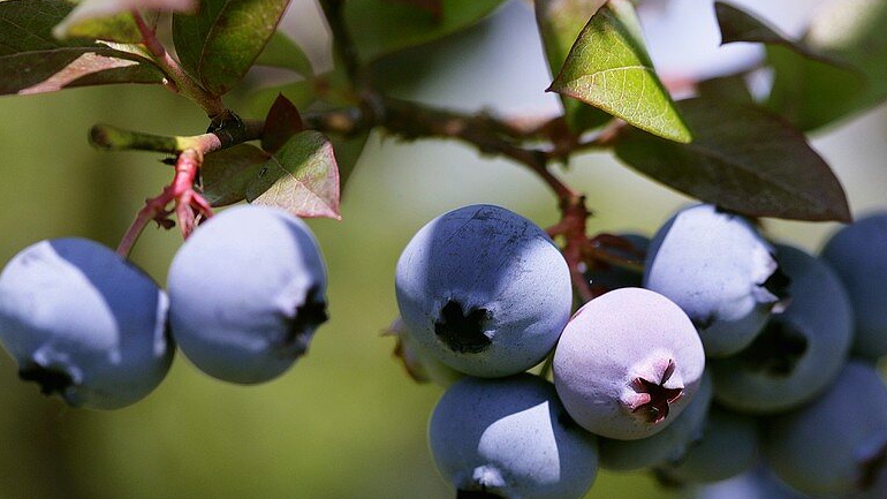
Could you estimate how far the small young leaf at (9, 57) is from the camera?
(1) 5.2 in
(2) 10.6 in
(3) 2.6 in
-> (1)
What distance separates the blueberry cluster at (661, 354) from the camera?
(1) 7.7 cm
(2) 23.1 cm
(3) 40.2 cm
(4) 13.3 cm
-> (4)
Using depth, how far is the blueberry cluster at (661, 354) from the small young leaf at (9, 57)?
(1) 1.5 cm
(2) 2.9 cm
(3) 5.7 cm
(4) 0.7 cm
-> (3)
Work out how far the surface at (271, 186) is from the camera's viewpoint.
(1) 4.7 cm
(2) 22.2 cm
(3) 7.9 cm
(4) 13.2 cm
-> (4)
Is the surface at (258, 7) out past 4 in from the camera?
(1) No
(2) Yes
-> (2)
